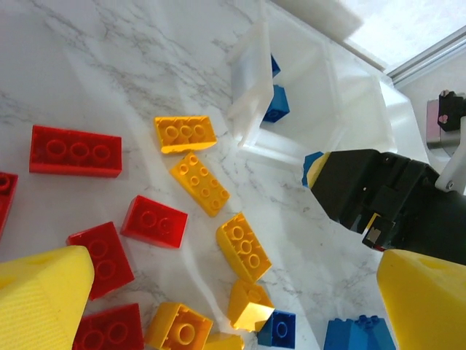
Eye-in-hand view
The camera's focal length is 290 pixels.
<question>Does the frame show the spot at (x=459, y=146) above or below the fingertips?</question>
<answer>Above</answer>
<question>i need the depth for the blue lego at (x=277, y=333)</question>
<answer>Approx. 26.7 cm</answer>
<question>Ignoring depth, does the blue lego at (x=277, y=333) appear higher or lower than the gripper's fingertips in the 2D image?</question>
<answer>Lower</answer>
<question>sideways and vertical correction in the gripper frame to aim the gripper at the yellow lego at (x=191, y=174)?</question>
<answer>4.5 cm left, 6.9 cm down</answer>
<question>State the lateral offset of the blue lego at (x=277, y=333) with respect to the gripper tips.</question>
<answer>4.0 cm right</answer>
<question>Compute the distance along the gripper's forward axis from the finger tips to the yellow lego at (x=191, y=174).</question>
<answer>Approx. 18.0 cm</answer>
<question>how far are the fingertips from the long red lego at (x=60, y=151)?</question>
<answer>Approx. 18.5 cm</answer>
